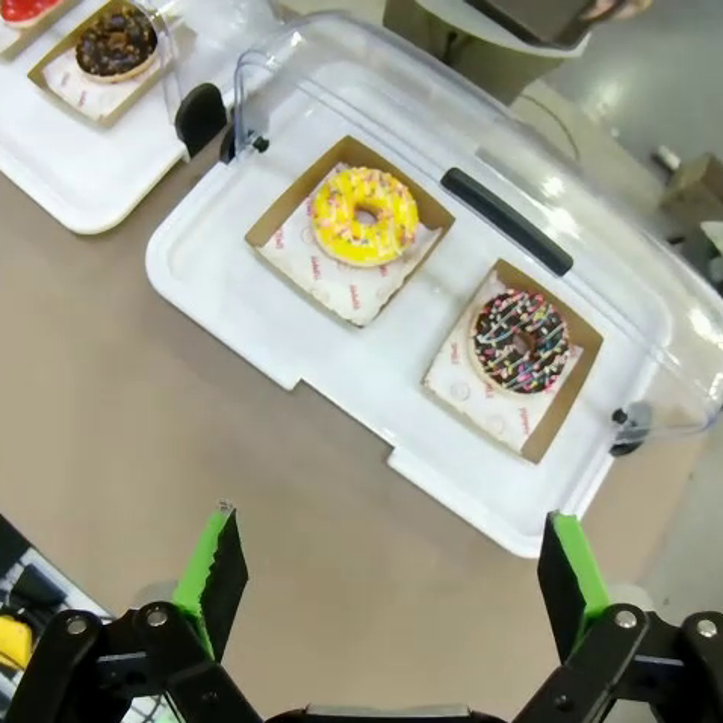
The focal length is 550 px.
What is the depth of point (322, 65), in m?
0.32
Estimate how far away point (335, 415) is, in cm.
47.4
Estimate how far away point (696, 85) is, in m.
1.76
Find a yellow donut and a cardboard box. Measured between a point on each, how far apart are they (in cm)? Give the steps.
Yellow donut: pixel (371, 192), depth ~ 46.8 cm
Cardboard box: pixel (489, 404), depth ~ 49.0 cm
Gap in the image plane ~ 21.6 cm
Depth gap = 49.0 - 46.8 = 2.2 cm
Distance = sqrt(gap in the image plane**2 + depth gap**2) = sqrt(21.6**2 + 2.2**2) = 21.7 cm
